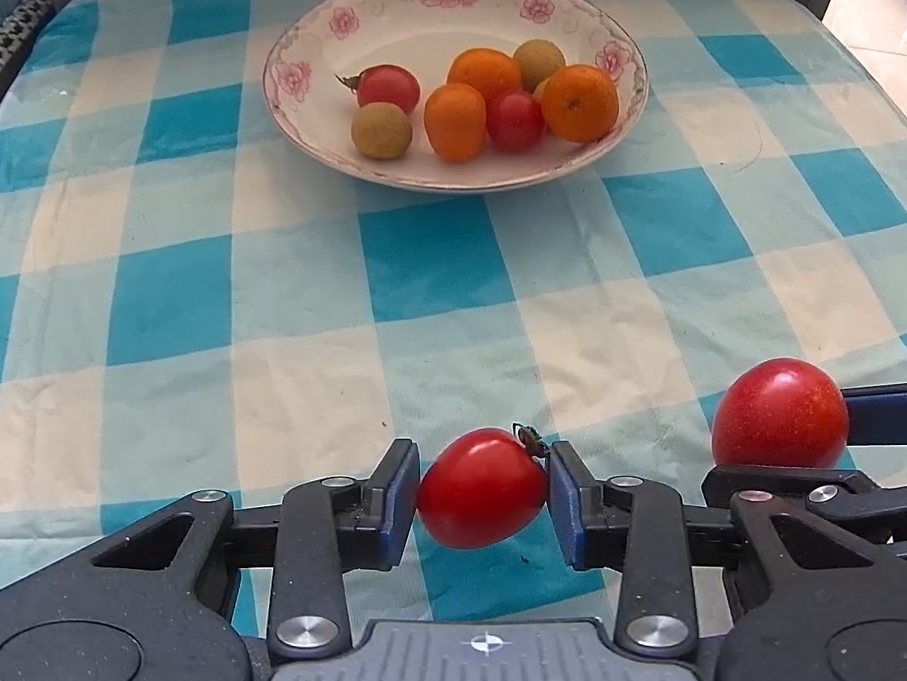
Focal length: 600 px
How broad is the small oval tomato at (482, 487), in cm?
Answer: about 3.3 centimetres
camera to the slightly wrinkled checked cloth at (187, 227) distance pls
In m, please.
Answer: about 0.237 metres
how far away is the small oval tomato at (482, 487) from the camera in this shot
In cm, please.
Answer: about 13.8 centimetres
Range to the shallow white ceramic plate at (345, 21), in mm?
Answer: about 289 millimetres
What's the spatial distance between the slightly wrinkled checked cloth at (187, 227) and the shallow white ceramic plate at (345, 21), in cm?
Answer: about 14.4 centimetres
